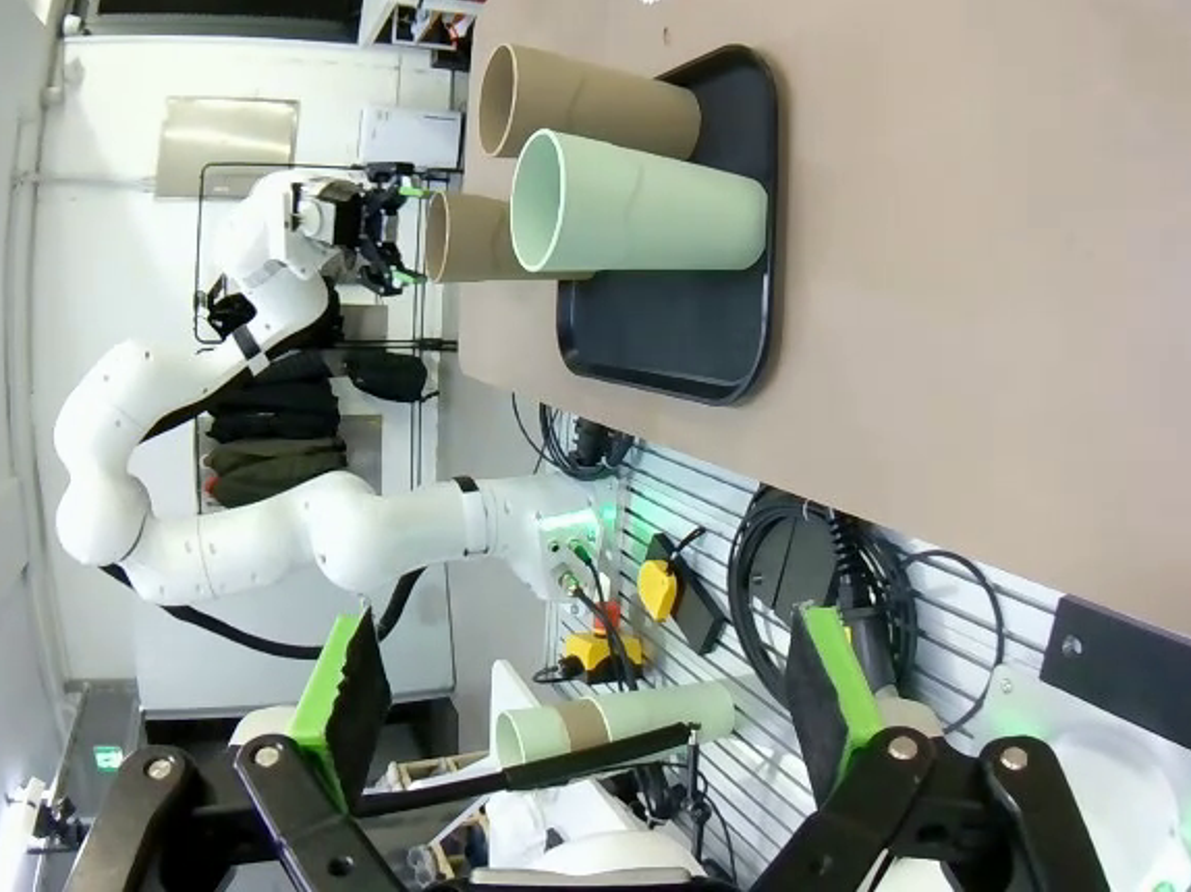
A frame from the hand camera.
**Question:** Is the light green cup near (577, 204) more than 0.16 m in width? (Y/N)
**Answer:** N.

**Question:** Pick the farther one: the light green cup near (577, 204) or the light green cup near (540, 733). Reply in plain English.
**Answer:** Between the light green cup near (577, 204) and the light green cup near (540, 733), the more distant from the lens is the light green cup near (540, 733).

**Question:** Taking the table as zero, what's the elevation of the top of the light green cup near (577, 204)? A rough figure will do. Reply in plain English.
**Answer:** Measured up from the table, the highest point of the light green cup near (577, 204) is at 0.16 m.

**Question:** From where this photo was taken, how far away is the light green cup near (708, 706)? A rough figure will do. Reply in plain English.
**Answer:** Looking through the camera, the light green cup near (708, 706) is about 0.75 m away.

